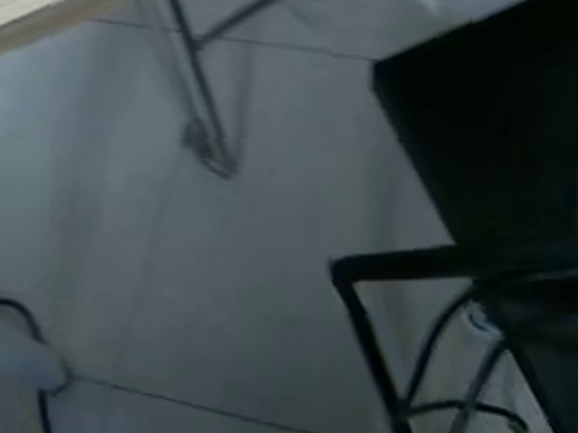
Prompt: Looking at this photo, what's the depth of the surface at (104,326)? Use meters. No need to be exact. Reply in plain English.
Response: The distance from the camera to the surface at (104,326) is 1.00 metres.

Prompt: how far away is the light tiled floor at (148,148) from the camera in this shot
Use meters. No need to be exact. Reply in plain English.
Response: Relative to the camera, the light tiled floor at (148,148) sits at a depth of 1.06 metres.

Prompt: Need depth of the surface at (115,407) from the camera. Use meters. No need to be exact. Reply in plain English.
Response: In camera coordinates, the surface at (115,407) has a depth of 0.97 metres.

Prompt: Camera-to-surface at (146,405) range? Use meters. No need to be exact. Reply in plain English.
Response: Along the camera's viewing axis, the surface at (146,405) is 0.97 metres out.

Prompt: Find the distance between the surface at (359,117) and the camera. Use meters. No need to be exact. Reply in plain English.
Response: The surface at (359,117) sits 1.05 metres from the camera.

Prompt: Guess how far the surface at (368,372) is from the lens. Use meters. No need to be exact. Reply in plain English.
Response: The surface at (368,372) has a depth from the camera of 0.97 metres.

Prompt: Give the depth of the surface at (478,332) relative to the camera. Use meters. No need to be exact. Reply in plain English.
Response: The camera's distance to the surface at (478,332) comes out to 0.97 metres.

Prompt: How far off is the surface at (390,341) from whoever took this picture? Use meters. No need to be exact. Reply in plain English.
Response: In camera coordinates, the surface at (390,341) has a depth of 0.97 metres.

